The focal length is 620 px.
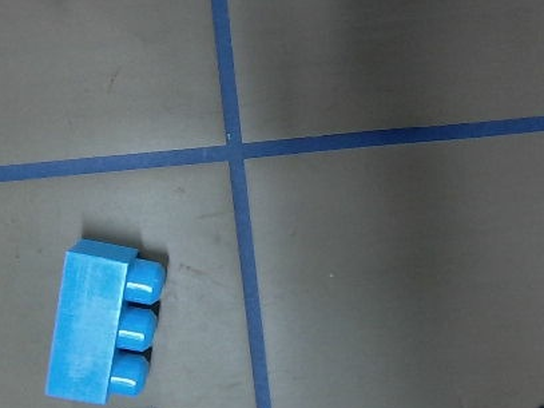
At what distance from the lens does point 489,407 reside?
43.7cm

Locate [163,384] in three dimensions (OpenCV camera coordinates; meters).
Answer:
(-0.074, 0.123, 0.430)

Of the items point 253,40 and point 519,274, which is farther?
point 519,274

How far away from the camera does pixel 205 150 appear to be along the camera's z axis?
396 mm

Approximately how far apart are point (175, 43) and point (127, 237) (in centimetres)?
12.8

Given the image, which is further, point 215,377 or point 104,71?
point 215,377

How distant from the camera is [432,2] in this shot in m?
0.378

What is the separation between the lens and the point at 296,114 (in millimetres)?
392

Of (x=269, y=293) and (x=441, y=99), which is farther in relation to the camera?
(x=269, y=293)

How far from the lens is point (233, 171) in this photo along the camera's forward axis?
1.310ft

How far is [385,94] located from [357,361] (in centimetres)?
18.3

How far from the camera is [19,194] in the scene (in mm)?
400

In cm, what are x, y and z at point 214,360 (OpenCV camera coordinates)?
(-3.9, 10.7, 42.7)

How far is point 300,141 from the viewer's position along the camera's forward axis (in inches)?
15.57

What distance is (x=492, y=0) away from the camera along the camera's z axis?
0.378 m

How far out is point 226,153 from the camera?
39.7cm

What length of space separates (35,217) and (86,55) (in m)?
0.108

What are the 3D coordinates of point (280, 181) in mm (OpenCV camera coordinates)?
(5, -15, 401)

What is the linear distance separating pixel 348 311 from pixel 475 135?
0.144 metres

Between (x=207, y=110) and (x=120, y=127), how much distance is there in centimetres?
5.5
